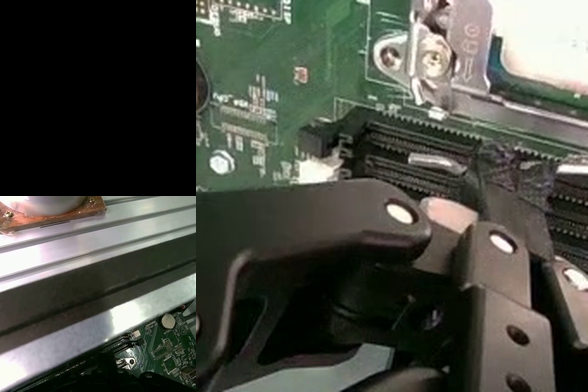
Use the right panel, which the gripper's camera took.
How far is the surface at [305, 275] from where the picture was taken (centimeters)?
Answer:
approx. 9.8 cm
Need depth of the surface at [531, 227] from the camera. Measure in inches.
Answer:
approx. 5.4 in
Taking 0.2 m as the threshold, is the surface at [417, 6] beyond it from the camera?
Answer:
no
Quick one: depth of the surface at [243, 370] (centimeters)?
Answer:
approx. 9.6 cm
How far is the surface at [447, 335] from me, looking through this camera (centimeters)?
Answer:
approx. 10.2 cm
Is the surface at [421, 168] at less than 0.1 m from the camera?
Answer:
no
